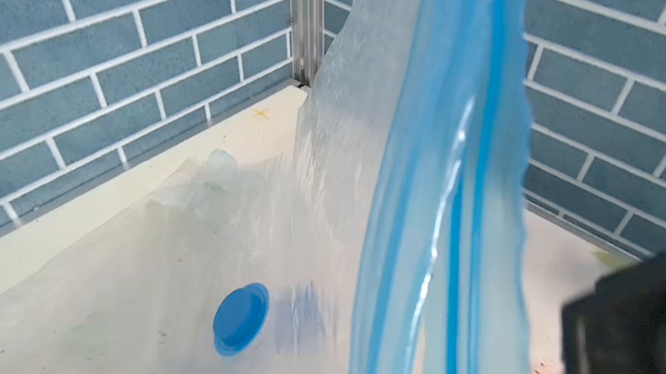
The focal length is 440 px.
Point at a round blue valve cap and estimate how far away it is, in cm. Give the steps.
Location: (242, 319)
Opposite edges: (218, 352), (261, 284)
Span in the image = √((261 − 218)² + (352 − 284)²) = 80 px
True span ≈ 6.5 cm
Depth = focal length × true span ÷ span in the image = 440 × 6.5 ÷ 80 = 35.8 cm
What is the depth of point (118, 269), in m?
0.389
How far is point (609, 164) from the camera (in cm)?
46.2
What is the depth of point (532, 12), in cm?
43.1
